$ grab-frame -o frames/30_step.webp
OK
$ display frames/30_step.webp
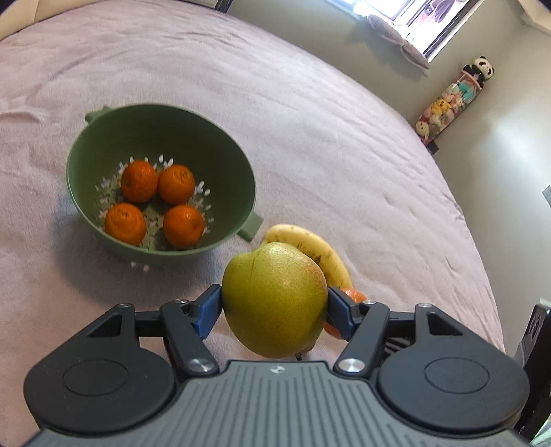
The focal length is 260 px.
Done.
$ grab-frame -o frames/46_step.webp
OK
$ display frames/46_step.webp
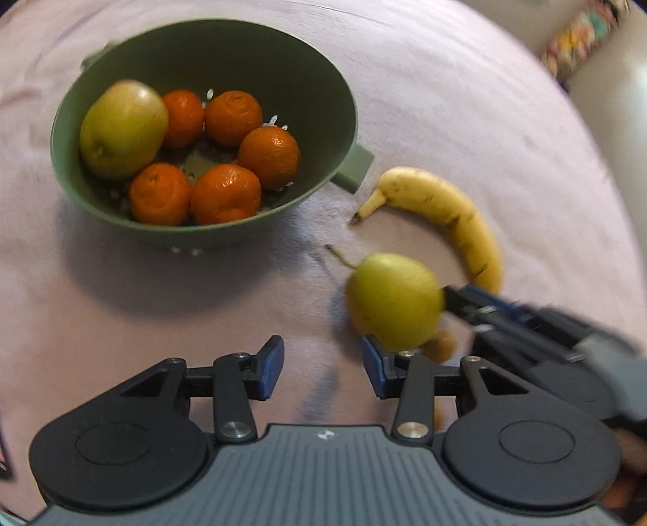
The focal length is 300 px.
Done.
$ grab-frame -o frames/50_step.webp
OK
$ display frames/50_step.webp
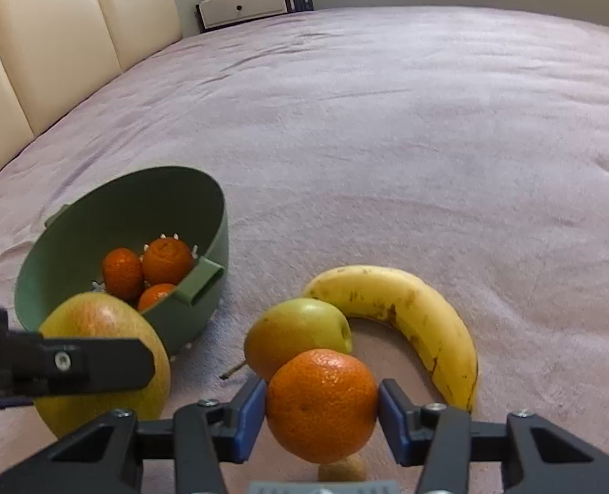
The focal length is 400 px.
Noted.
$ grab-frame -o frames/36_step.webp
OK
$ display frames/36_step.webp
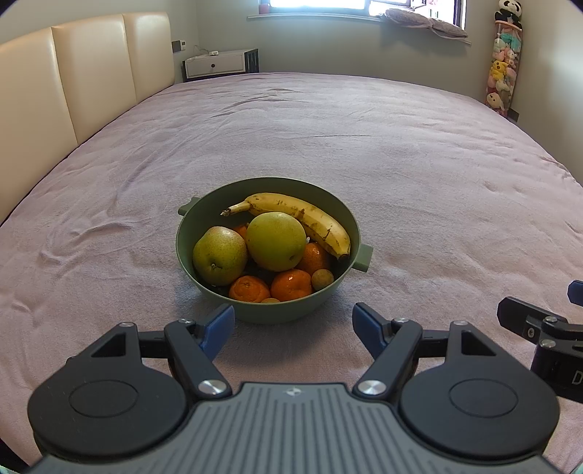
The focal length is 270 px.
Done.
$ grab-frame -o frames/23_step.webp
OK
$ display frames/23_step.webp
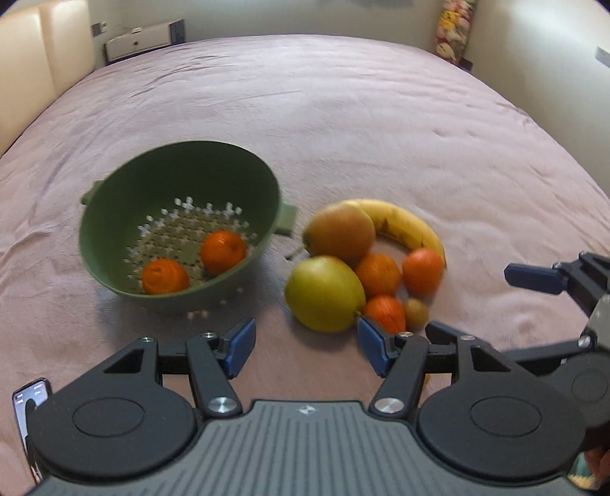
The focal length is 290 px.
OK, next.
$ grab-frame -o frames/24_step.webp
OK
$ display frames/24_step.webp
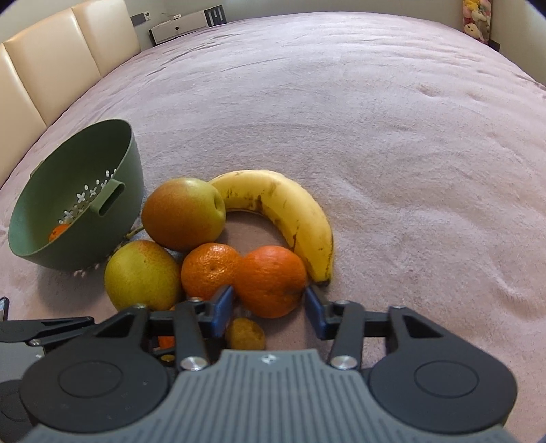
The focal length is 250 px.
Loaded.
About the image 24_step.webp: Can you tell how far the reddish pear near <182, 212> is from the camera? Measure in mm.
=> About 172 mm
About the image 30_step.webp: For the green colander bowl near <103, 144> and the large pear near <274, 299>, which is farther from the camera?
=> The green colander bowl
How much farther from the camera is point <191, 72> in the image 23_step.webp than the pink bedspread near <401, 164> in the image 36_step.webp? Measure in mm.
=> 177 mm
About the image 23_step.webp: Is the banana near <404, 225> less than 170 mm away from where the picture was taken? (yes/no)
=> No
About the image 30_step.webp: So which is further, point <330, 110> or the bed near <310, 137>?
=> Point <330, 110>
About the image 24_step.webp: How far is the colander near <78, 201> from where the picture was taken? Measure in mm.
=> About 293 mm
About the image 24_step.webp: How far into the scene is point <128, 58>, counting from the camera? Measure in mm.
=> About 1127 mm
